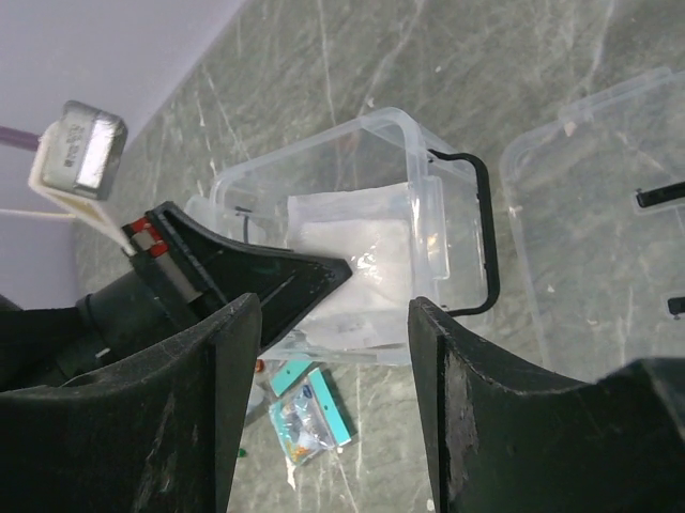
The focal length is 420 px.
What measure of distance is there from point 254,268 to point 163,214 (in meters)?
0.059

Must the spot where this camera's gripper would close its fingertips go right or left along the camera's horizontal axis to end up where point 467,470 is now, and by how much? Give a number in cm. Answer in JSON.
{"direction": "right", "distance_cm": 2.4}

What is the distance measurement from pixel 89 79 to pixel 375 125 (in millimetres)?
570

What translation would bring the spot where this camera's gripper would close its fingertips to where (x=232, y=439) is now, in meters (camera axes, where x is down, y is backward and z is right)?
(0.035, 0.034, -0.029)

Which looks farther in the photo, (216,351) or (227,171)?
(227,171)

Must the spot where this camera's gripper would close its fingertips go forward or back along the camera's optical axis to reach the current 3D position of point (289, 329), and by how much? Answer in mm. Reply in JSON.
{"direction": "forward", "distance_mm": 108}

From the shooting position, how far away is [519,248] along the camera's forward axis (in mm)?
334

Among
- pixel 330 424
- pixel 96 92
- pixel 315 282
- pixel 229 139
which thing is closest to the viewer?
pixel 315 282

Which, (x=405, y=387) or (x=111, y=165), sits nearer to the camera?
(x=111, y=165)

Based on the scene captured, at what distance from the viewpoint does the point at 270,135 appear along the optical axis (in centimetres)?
52.4

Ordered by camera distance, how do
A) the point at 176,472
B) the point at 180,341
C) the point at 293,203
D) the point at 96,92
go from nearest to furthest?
the point at 176,472
the point at 180,341
the point at 293,203
the point at 96,92

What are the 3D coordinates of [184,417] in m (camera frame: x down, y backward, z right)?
(0.032, -0.082, -0.033)

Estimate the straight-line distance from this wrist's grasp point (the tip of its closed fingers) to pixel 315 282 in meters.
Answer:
0.118

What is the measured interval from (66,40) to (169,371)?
2.214 ft

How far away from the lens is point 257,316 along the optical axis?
14.7cm

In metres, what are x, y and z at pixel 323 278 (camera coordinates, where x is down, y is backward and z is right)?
(0.016, -0.268, -0.017)

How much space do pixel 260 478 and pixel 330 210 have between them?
385 mm

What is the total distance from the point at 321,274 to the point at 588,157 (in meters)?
0.214

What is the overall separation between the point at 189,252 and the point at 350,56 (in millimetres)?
325

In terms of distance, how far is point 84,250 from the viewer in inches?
34.01

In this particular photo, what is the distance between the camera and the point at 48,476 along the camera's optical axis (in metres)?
0.051

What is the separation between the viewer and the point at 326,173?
37.4 cm

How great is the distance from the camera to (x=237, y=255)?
9.56 inches

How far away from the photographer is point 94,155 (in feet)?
0.622

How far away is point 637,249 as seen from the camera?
28.5 cm

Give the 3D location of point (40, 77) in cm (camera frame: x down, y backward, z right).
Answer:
(-25.6, -60.4, -45.1)

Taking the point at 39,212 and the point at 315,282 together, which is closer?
the point at 315,282
